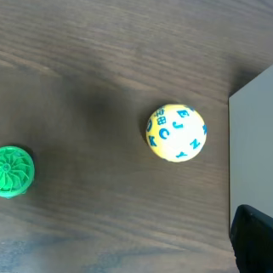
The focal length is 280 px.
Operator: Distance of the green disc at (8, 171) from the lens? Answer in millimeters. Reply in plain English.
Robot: The range from the camera to the green disc at (8, 171) is 278 mm.
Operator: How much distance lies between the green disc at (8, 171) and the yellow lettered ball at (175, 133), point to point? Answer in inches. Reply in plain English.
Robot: As the crow flies, the green disc at (8, 171) to the yellow lettered ball at (175, 133) is 6.9 in.
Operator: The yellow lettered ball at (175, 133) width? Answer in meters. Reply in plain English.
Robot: The true width of the yellow lettered ball at (175, 133) is 0.062 m.
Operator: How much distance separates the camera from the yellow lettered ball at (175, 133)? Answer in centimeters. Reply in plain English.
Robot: The distance between the lens and the yellow lettered ball at (175, 133) is 28.4 cm.
